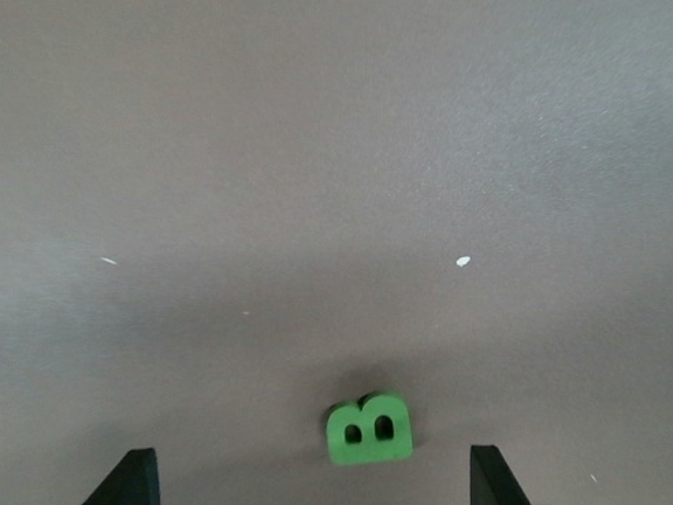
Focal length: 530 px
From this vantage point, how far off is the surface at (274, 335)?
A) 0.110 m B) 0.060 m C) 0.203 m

C) 0.203 m

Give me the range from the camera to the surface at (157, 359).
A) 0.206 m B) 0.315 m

A) 0.206 m

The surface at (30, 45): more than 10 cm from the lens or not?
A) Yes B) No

A) Yes

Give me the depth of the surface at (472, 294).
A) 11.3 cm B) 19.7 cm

B) 19.7 cm

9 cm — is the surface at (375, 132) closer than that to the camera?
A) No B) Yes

A) No

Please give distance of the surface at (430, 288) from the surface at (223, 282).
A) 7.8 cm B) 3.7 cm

A) 7.8 cm

